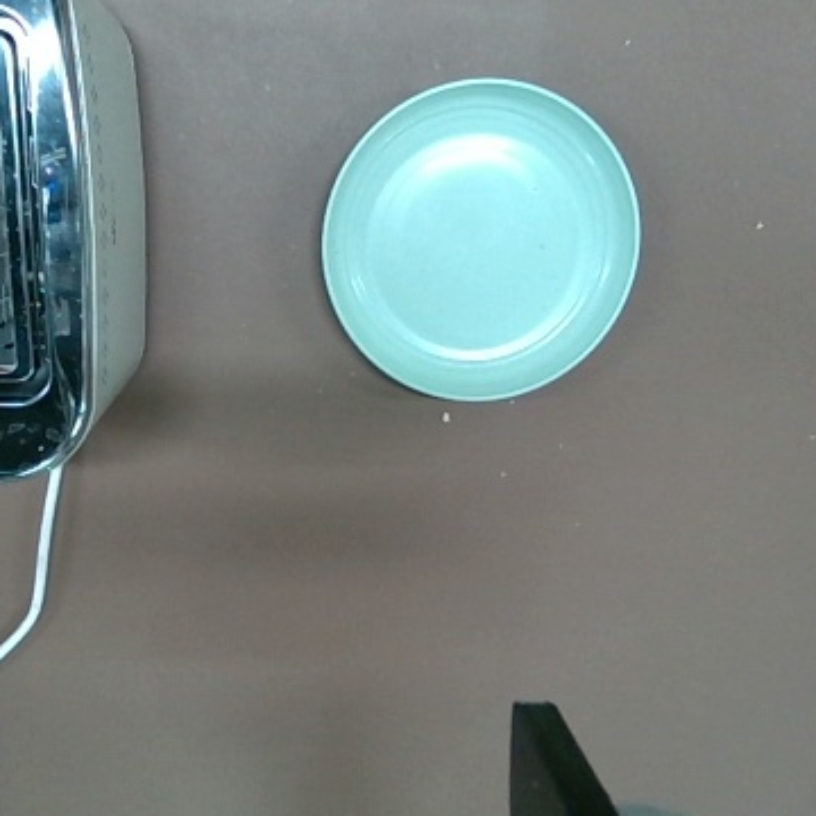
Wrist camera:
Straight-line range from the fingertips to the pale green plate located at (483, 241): forty-four centimetres.
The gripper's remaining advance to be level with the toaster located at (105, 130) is twenty-seven centimetres.
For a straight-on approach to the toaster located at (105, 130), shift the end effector nine centimetres to the left and sixteen centimetres up.
